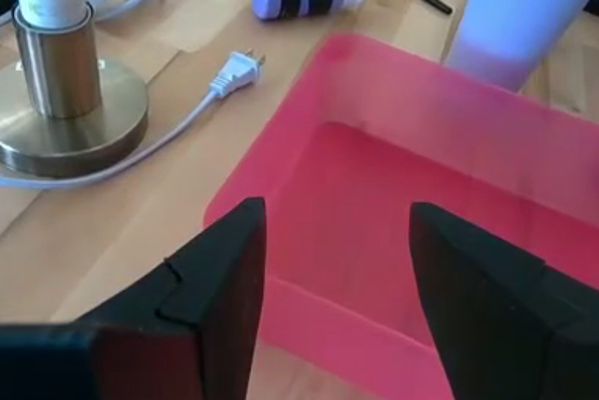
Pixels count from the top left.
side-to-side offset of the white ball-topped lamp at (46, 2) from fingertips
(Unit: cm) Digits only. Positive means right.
-13.1
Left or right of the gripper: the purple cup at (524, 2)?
right
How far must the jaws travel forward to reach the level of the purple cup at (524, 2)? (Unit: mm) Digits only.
248
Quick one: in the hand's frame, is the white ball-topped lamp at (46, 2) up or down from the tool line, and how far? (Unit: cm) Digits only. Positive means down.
-3.1
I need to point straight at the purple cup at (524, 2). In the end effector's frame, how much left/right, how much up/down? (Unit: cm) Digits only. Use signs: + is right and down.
(14.2, -2.2)
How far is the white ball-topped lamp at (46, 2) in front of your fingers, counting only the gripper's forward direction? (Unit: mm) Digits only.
157
